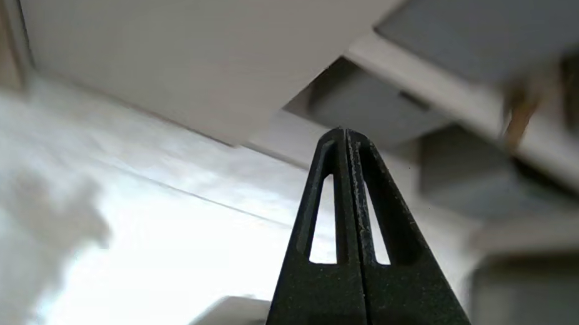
[request] Depth of the surface at column 398, row 148 from the viewer? I need it in centimetres.
[reply] about 105.5 centimetres
[request] Depth of the surface at column 143, row 139 from the viewer? I need it in centimetres.
[reply] about 87.8 centimetres
[request] Depth of the surface at column 168, row 229 from the viewer? I need it in centimetres.
[reply] about 85.4 centimetres
[request] Depth of the surface at column 107, row 176 from the viewer? I need it in centimetres.
[reply] about 84.1 centimetres
[request] Depth of the surface at column 112, row 296 from the viewer? I need it in centimetres.
[reply] about 78.9 centimetres
